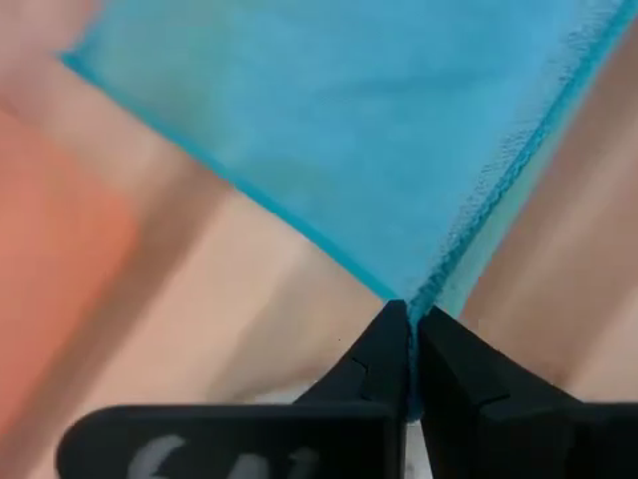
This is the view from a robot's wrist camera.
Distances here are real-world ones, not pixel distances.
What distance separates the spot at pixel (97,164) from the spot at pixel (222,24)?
Approx. 8.9cm.
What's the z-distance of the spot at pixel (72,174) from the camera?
Approx. 21.9cm.
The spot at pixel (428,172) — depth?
Approx. 19.1cm.
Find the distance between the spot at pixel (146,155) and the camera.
Approx. 21.4cm.
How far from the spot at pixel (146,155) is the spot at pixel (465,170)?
Approx. 15.0cm.
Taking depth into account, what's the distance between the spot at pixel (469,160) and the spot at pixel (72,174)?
Approx. 18.8cm.
